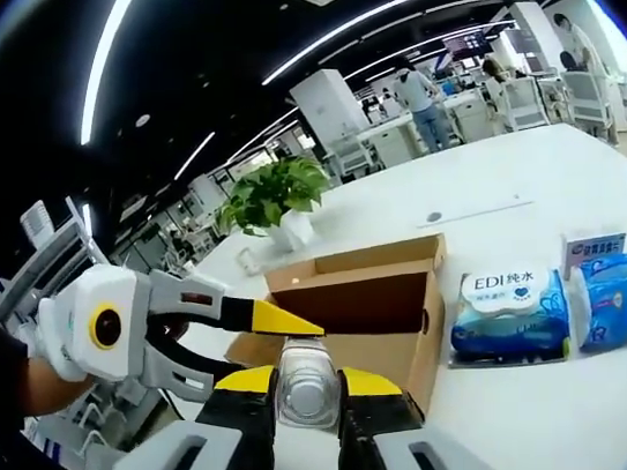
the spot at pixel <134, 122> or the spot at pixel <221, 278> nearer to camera The spot at pixel <221, 278>
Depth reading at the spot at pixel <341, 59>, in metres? 4.54 m
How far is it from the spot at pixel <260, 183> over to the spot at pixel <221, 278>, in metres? 0.55 m
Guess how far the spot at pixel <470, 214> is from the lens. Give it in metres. 0.45 m
